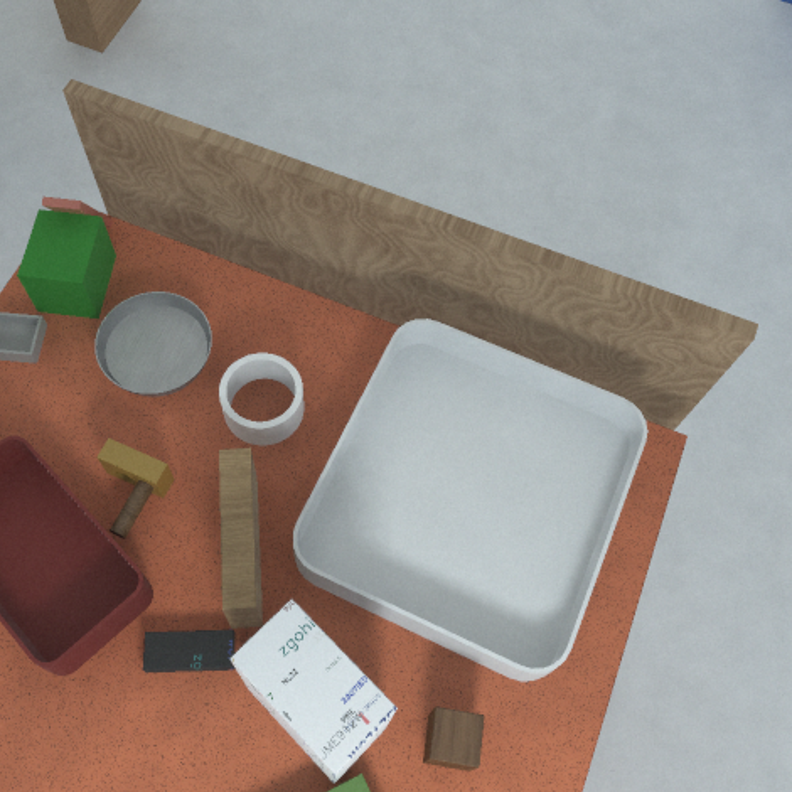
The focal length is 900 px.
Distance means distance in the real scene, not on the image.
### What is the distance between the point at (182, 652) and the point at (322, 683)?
about 8.9 in

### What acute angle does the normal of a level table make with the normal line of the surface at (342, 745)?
about 0°

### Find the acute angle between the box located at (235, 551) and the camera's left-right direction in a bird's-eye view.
about 84°

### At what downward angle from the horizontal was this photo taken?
about 64°

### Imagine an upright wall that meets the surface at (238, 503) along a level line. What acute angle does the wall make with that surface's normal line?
about 0°

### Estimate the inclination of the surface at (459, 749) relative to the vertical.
about 90°

